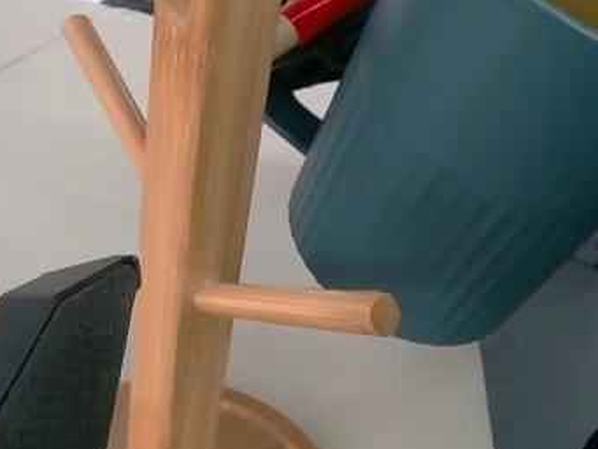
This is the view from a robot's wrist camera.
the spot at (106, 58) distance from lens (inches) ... 7.7
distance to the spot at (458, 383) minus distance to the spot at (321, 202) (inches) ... 6.4
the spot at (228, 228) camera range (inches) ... 6.9
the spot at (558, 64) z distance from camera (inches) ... 5.0
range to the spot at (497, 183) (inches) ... 5.6
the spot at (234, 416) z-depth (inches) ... 11.0
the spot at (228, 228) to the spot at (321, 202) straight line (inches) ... 1.0
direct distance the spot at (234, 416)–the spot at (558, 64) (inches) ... 8.0
